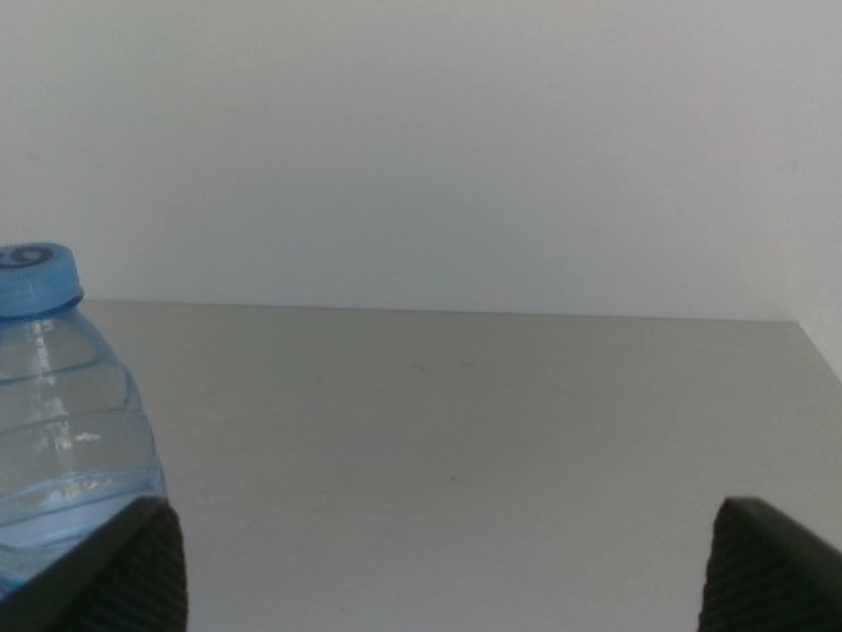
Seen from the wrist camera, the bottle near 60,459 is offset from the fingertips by 11.8 cm to the left.
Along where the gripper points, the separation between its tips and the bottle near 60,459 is 15.9 cm.
